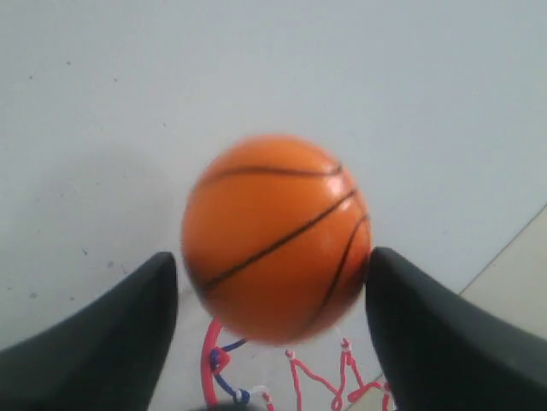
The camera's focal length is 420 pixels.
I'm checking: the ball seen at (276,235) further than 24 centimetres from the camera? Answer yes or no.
No.

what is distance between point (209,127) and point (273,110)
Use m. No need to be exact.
My estimate is 0.03 metres.

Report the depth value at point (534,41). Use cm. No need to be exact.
The depth is 28 centimetres.

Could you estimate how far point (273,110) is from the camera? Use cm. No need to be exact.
Depth: 19 centimetres.

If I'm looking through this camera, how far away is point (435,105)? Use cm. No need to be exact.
I'd say 25 centimetres.

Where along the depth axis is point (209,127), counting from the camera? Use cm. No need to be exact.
Estimated at 17 centimetres.

